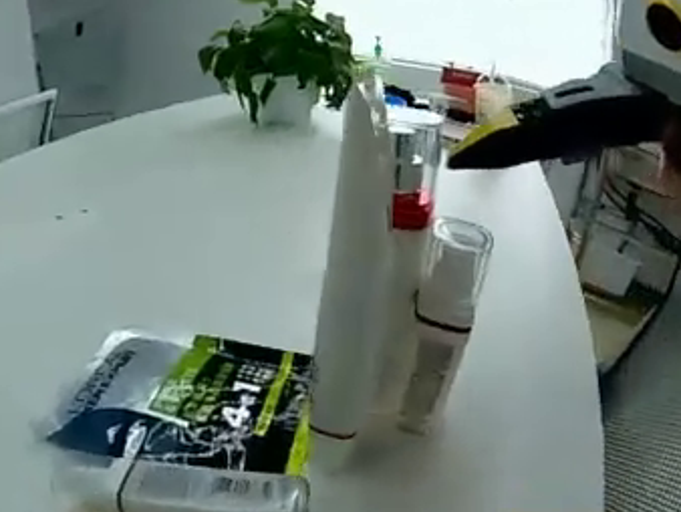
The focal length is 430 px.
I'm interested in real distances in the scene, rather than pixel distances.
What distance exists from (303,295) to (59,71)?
11.645 ft

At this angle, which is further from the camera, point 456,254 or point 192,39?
point 192,39

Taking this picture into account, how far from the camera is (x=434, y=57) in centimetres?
217.0

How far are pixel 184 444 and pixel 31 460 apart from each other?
9.3 cm

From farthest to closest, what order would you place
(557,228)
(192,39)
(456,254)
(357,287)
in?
(192,39), (557,228), (456,254), (357,287)

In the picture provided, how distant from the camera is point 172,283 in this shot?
0.343 metres

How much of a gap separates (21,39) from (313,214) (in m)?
2.822

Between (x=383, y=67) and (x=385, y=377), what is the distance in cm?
166.0

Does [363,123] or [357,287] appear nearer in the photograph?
[363,123]

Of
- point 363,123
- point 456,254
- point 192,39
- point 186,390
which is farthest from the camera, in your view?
point 192,39

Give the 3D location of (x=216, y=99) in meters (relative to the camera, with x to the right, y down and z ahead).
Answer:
(-0.408, -0.570, 1.407)

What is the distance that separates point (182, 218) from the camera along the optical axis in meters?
0.463

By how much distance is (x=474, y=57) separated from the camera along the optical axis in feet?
6.878

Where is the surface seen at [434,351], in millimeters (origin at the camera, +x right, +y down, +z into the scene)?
(45, 43, 193)

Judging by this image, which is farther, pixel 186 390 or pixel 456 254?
pixel 186 390

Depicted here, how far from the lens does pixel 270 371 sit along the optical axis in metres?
0.258

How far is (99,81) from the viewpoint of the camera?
2669mm

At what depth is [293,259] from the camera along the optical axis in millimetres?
395

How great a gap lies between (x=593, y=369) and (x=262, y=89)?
830 mm

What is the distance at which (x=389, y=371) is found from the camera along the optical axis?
0.685ft

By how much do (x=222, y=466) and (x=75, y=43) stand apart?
3.524 meters

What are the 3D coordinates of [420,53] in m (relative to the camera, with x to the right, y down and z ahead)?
(0.496, -1.138, 2.186)

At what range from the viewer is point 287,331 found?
0.989 feet
